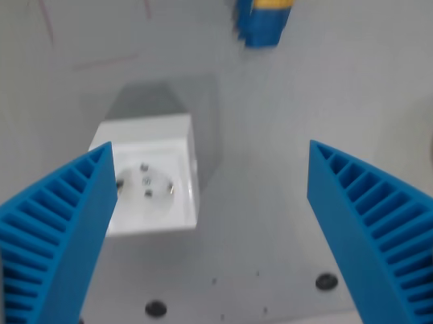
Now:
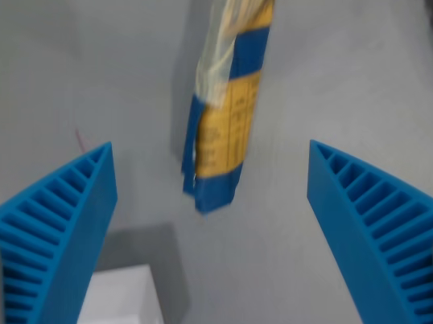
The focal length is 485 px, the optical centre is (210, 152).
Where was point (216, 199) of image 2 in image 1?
[266, 35]
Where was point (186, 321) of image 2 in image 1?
[217, 173]
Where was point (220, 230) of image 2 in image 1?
[258, 83]
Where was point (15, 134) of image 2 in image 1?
out of view
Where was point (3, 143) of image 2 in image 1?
out of view
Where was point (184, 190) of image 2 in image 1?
[238, 24]
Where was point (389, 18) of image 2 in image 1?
out of view
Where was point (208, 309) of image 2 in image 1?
[239, 163]
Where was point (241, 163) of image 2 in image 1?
[290, 5]
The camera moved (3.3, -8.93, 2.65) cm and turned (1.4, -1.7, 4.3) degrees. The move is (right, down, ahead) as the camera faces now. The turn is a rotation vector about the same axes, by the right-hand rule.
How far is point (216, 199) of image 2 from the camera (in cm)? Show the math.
Match in image 1: (266, 35)
Lens distortion: small
Without the rotation = (266, 35) rotated by (-1.4, 1.7, -4.3) degrees = (272, 43)
Shift in y = 43 - 199 = -156 px
Pixels from centre = 43 - 152 = -109 px
Depth = (focal length × move down - pixels from centre × move ahead) / shift = (485 × (-8.93) - (-109) × 2.65) / (-156) = (-4331.05 - (-288.85)) / (-156) = -4042.2 / (-156) = 25.9 cm
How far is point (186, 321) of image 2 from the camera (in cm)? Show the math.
Match in image 1: (217, 173)
Lens distortion: small
Without the rotation = (217, 173) rotated by (-1.4, 1.7, -4.3) degrees = (233, 184)
Shift in y = 184 - 321 = -137 px
Pixels from centre = 184 - 152 = 32 px
Depth = (focal length × move down - pixels from centre × move ahead) / shift = (485 × (-8.93) - 32 × 2.65) / (-137) = (-4331.05 - 84.8) / (-137) = -4415.85 / (-137) = 32.2 cm
